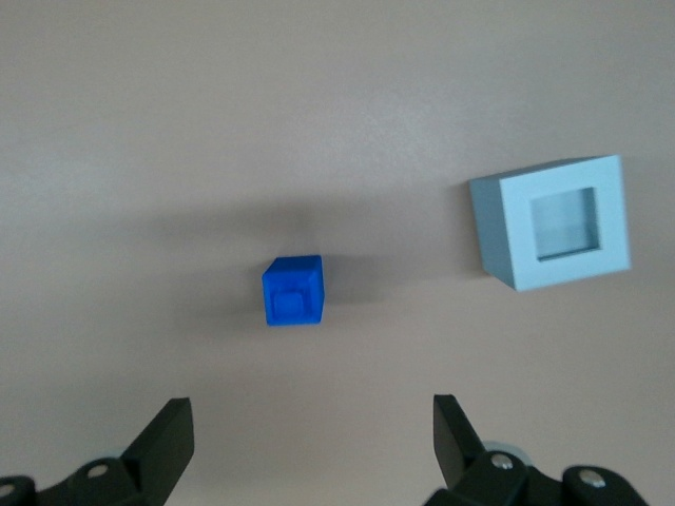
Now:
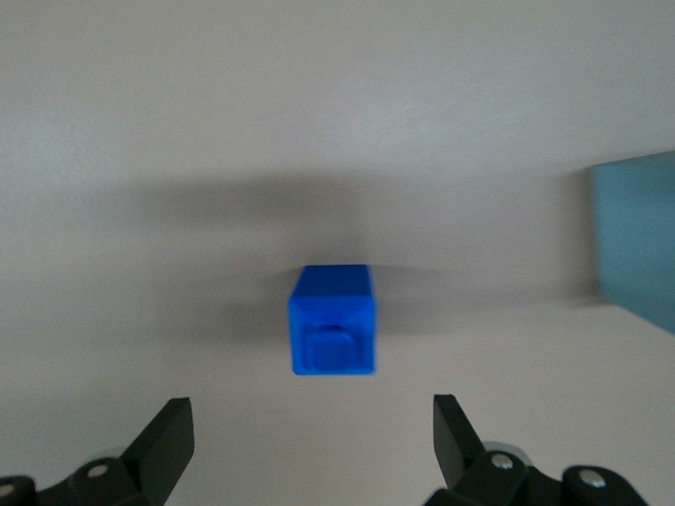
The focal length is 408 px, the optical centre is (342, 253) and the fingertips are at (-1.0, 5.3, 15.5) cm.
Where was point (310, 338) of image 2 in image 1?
[275, 298]
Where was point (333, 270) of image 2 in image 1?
[295, 258]
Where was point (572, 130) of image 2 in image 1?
[453, 156]
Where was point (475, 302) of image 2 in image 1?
[399, 277]
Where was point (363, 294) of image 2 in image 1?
[311, 269]
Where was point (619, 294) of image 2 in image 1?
[494, 270]
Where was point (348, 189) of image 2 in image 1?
[303, 203]
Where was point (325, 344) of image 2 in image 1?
[285, 301]
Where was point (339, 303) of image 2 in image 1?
[295, 275]
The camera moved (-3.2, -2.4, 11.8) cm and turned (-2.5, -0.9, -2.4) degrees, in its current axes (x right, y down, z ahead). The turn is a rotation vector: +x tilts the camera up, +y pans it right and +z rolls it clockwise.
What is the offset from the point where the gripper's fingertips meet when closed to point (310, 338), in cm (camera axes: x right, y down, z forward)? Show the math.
Same point in image 1: (275, 298)
Lens distortion: small
Corrected for the turn = (275, 298) rotated by (2.5, 0.9, 2.4) degrees = (280, 277)
Parallax in y = 277 - 338 = -61 px
Pixels from centre = 277 - 253 = 24 px
Depth = (focal length * move down - pixels from centre * move ahead) / parallax = (408 * (-2.4) - 24 * 11.8) / (-61) = (-979.2 - 283.2) / (-61) = -1262.4 / (-61) = 20.7 cm
Right of the camera = (x - centre x) * depth / focal length = (310 - 342) * 20.7 / 408 = -1.6 cm
Down from the camera = (y - centre y) * depth / focal length = (338 - 253) * 20.7 / 408 = 4.3 cm
From the fingertips = (right, down, depth) - fingertips = (-1.6, 4.3, 20.7) - (-1.0, 5.3, 15.5) = (-0.6, -1.0, 5.2) cm
Between the fingers? no
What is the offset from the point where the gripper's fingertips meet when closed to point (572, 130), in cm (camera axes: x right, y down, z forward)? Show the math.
Same point in image 1: (453, 156)
Lens distortion: small
Corrected for the turn = (453, 156) rotated by (2.5, 0.9, 2.4) degrees = (466, 141)
Parallax in x = 466 - 572 = -106 px
Pixels from centre = 466 - 342 = 124 px
Depth = (focal length * move right - pixels from centre * move ahead) / parallax = (408 * (-3.2) - 124 * 11.8) / (-106) = (-1305.6 - 1463.2) / (-106) = -2768.8 / (-106) = 26.1 cm
Right of the camera ~ 14.9 cm
Down from the camera ~ -8.0 cm
From the fingertips = (right, down, depth) - fingertips = (14.9, -8.0, 26.1) - (-1.0, 5.3, 15.5) = (15.9, -13.3, 10.6) cm
Between the fingers? no
